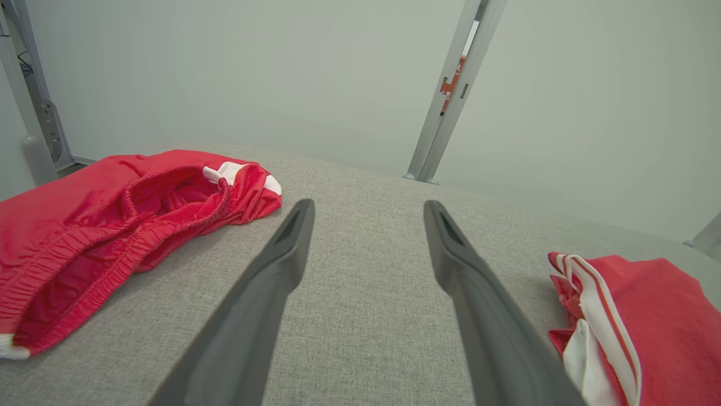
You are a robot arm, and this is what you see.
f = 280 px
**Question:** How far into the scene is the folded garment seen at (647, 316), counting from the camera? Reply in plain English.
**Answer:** From the viewpoint of this photo, the folded garment seen at (647, 316) is 0.200 m away.

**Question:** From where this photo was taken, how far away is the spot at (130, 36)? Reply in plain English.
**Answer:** Relative to the camera, the spot at (130, 36) sits at a depth of 0.607 m.

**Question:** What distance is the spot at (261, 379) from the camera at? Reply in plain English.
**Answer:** From where the picture was taken, the spot at (261, 379) is about 0.062 m away.

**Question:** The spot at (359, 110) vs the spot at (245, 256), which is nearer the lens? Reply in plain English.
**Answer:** For the spot at (359, 110) versus the spot at (245, 256), closer to the camera is the spot at (245, 256).

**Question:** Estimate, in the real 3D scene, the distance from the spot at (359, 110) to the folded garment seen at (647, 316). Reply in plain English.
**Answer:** The direct distance between the spot at (359, 110) and the folded garment seen at (647, 316) works out to 0.605 m.

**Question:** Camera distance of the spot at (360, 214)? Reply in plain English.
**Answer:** The depth of the spot at (360, 214) is 0.319 m.

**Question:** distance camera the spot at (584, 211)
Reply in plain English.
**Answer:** By my estimate, the spot at (584, 211) is 0.794 m from the camera.

